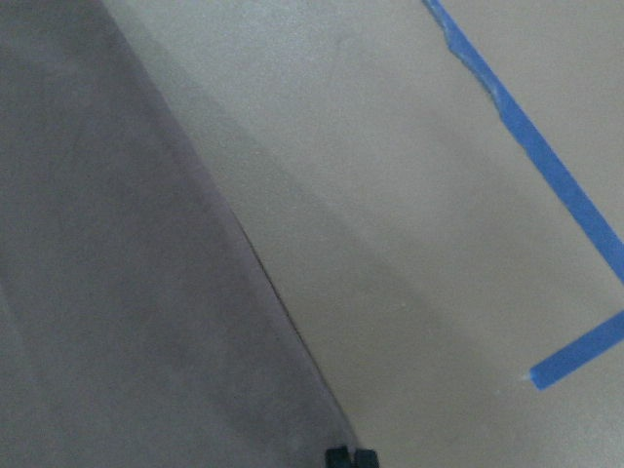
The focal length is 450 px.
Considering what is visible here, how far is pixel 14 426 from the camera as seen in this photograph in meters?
0.214

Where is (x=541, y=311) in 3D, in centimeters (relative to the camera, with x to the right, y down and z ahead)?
(9.9, 3.4, 19.6)

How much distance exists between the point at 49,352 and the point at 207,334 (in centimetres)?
8.1

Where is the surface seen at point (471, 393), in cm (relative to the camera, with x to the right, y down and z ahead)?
(6.9, 7.0, 19.6)

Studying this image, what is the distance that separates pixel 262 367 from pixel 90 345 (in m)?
0.084

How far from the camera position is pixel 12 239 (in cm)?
22.6

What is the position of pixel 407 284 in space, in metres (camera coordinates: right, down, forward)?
(0.043, 0.023, 0.204)

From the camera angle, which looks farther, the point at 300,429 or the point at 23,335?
the point at 23,335

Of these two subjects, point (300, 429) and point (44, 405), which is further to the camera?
point (44, 405)

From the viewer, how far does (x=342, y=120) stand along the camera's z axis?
215mm

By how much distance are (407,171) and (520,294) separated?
0.074 meters

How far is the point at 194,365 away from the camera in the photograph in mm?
199

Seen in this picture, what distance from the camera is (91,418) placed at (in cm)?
20.6

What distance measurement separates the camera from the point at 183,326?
8.00 inches

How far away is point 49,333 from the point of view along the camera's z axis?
216 mm

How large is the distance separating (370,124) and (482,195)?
61 mm

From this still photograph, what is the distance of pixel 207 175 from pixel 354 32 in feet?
0.326

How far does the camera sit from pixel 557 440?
0.190 meters

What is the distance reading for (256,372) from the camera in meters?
0.194

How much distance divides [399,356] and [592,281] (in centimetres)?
8.9

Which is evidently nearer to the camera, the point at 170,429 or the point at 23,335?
the point at 170,429
